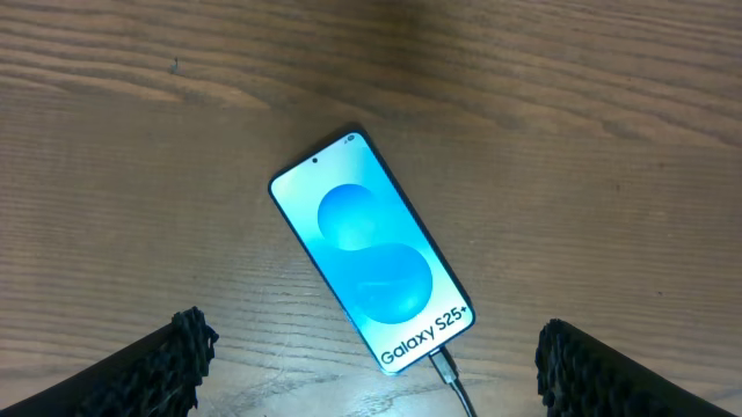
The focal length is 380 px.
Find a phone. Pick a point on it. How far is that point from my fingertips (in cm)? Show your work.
Where the fingertips would meet: at (370, 342), depth ≈ 9.5 cm
Phone: at (343, 204), depth ≈ 25.1 cm
Forward = object depth − fingertip depth = 25.1 − 9.5 = 15.6 cm
Right of the fingertips ≈ -1.9 cm
Down from the fingertips ≈ -3.7 cm
Distance = √(forward² + right² + down²) = √(15.6² + (-1.9)² + (-3.7)²) = 16.1 cm
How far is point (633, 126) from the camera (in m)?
0.28
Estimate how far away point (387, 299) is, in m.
0.25
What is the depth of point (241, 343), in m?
0.26
